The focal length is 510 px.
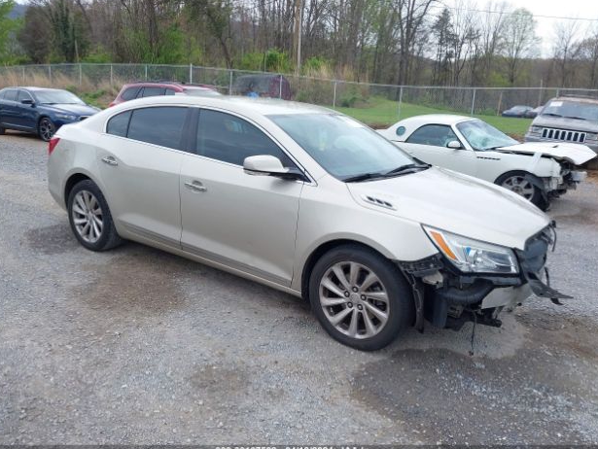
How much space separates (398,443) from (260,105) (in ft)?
9.51

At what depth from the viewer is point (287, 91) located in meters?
24.2

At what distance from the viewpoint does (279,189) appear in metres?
3.75

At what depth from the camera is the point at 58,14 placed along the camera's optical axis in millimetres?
38674

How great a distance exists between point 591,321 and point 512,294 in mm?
1472

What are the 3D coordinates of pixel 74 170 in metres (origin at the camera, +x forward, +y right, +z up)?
(5.13, -2.24, 0.54)

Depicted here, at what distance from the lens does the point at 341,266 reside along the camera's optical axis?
3.48 meters

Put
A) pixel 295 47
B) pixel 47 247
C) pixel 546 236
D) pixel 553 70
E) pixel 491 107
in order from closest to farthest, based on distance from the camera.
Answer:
1. pixel 546 236
2. pixel 47 247
3. pixel 491 107
4. pixel 295 47
5. pixel 553 70

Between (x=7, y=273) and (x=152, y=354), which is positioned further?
(x=7, y=273)

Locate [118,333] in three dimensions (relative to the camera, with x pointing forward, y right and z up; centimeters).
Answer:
(364, -128, -77)

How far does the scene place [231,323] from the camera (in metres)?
3.87

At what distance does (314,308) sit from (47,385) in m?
1.76

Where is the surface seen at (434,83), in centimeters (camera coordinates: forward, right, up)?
(6186, 1627, 1702)

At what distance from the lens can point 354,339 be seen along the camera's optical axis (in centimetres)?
351

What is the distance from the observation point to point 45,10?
4568 cm

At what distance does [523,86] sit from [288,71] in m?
45.7

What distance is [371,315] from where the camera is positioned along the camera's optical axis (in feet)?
11.3

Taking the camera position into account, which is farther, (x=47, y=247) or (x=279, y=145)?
(x=47, y=247)

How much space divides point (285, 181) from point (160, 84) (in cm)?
1178

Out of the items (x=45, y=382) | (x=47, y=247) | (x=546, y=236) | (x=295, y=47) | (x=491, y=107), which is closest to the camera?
(x=45, y=382)

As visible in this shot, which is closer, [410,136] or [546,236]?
[546,236]

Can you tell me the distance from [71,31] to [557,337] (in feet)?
138

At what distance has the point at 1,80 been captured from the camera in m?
30.0
